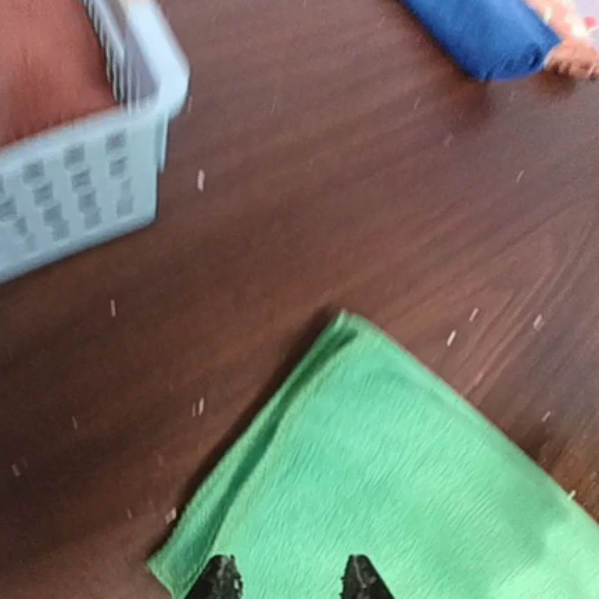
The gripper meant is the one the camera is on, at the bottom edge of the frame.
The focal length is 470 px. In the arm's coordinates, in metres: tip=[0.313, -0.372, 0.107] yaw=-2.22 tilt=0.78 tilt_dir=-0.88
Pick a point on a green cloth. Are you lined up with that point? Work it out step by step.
Green cloth: at (365, 459)
Where the gripper would land, going straight down: (237, 536)
Error right in the image ≈ 0.057 m
Error up in the image ≈ 0.033 m
Image right, in the arm's axes = (cos(yaw), sin(yaw)) = (cos(-2.22), sin(-2.22)) = (-0.605, -0.797)
Image up, in the arm's axes = (-sin(yaw), cos(yaw)) = (0.797, -0.605)
Move = error right · image right + error up · image up = 0.057 · (-0.605, -0.797) + 0.033 · (0.797, -0.605) = (-0.008, -0.065) m
Goal = tip + move = (0.313, -0.372) + (-0.008, -0.065) = (0.305, -0.437) m
Length of the move = √((-0.008)² + (-0.065)²) = 0.065 m
Lined up (within 0.02 m)? 0.065 ≥ 0.02, so no
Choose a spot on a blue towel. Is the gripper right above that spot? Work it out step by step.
Blue towel: at (488, 29)
Where the gripper would land, going straight down: (237, 536)
Error right in the image ≈ 0.156 m
Error up in the image ≈ 0.315 m
Image right, in the arm's axes = (cos(yaw), sin(yaw)) = (cos(-2.22), sin(-2.22)) = (-0.605, -0.797)
Image up, in the arm's axes = (-sin(yaw), cos(yaw)) = (0.797, -0.605)
Move = error right · image right + error up · image up = 0.156 · (-0.605, -0.797) + 0.315 · (0.797, -0.605) = (0.157, -0.315) m
Goal = tip + move = (0.313, -0.372) + (0.157, -0.315) = (0.470, -0.687) m
Length of the move = √(0.157² + (-0.315)²) = 0.352 m
Lined up (within 0.02 m)? 0.352 ≥ 0.02, so no
